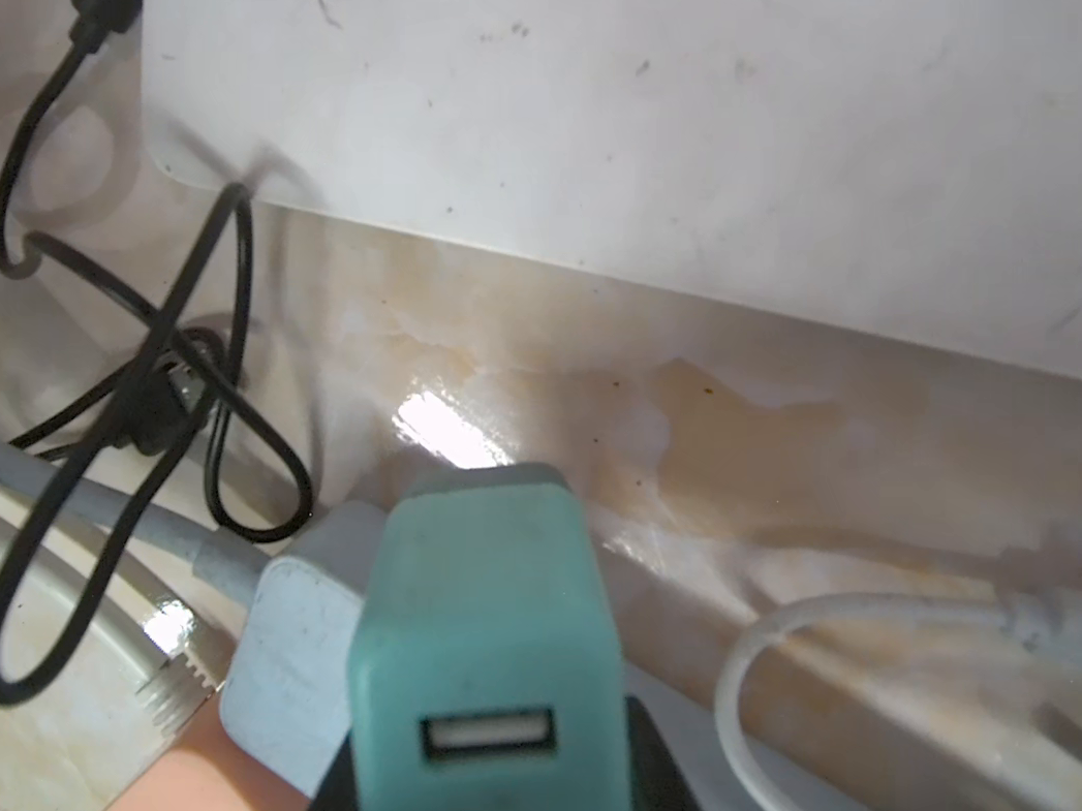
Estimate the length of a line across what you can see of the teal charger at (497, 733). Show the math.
Real size ~ 2.7 cm
Edge pixels: (351, 743), (625, 725)
Apparent size = sqrt((625 - 351)**2 + (743 - 725)**2) = 275 px
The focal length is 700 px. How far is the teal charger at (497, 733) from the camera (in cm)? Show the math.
Distance from the camera = focal length * real size / apparent size = 700 * 2.7 / 275 = 6.9 cm
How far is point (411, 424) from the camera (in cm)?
14.1
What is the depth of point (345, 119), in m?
0.117
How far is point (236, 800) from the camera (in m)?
0.135
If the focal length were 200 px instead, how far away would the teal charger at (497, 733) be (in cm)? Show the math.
Distance from the camera = focal length * real size / apparent size = 200 * 2.7 / 275 = 2.0 cm
